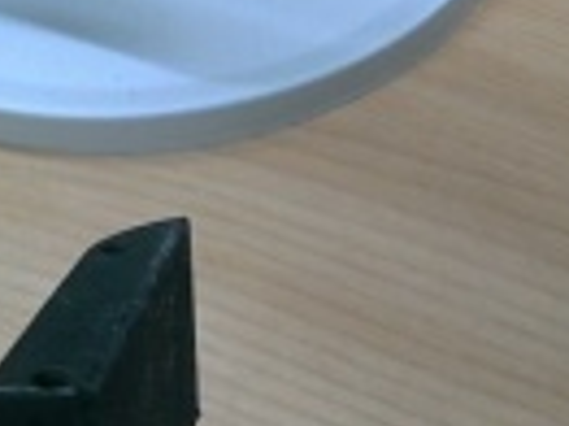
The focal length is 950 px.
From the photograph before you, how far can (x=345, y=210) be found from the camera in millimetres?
218

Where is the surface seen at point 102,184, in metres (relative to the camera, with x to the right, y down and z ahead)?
(-0.043, -0.007, 0.229)

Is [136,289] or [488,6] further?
[488,6]

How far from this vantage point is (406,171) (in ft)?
0.736

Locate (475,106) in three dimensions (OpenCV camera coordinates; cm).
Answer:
(4.9, -2.7, 23.6)

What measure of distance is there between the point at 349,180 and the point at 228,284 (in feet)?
0.131

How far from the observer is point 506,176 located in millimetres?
220

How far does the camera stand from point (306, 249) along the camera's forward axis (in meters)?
0.212

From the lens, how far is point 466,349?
7.54 inches

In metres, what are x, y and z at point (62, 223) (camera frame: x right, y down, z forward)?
(-0.050, 0.003, 0.222)

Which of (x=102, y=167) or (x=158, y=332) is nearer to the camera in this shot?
(x=158, y=332)

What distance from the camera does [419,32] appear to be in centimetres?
24.4

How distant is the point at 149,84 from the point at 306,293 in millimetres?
69

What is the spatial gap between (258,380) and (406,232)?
0.049 meters

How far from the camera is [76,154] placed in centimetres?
23.6

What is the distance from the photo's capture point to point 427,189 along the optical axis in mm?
220

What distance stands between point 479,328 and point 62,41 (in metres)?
0.131

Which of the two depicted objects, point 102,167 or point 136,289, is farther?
point 102,167

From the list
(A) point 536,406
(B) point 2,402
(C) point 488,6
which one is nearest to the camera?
(B) point 2,402

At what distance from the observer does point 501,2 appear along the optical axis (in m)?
0.262

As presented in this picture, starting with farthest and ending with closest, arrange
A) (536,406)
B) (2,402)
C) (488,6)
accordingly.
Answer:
1. (488,6)
2. (536,406)
3. (2,402)

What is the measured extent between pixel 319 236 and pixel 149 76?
0.062 meters

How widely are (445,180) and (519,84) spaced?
1.53 inches
